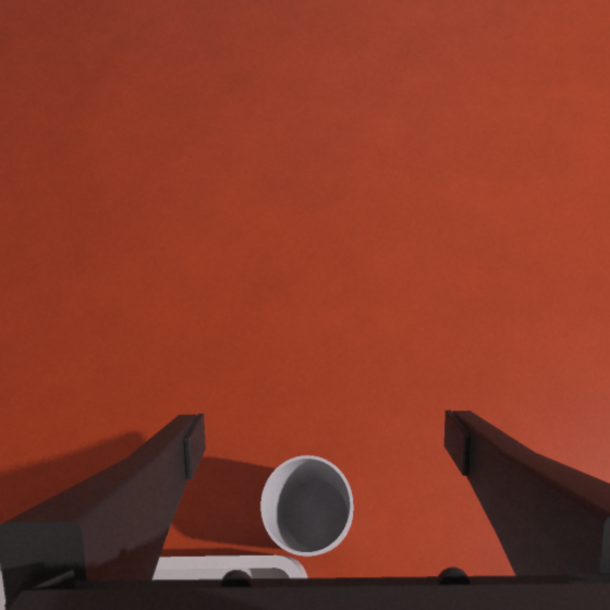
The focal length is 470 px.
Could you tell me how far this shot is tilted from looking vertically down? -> ~29 degrees.
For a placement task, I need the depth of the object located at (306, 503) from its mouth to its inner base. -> ~57 mm.
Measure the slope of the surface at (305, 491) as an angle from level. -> ~0 degrees.
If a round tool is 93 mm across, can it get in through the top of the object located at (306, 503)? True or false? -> False.
